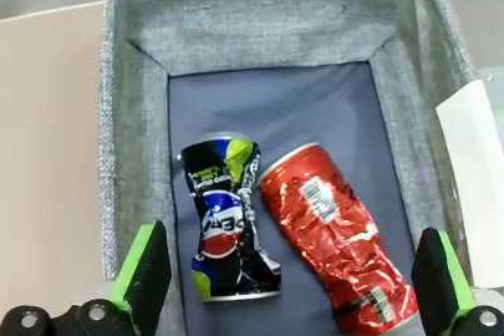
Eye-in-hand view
How wide does the crushed red can at pixel (320, 215) measure in centimetres? Roughly is fine. Answer: I'd estimate 5cm.
Please tell me the depth of the crushed red can at pixel (320, 215) as seen from the camera. Answer in centimetres. Roughly is fine. Answer: Around 27cm.
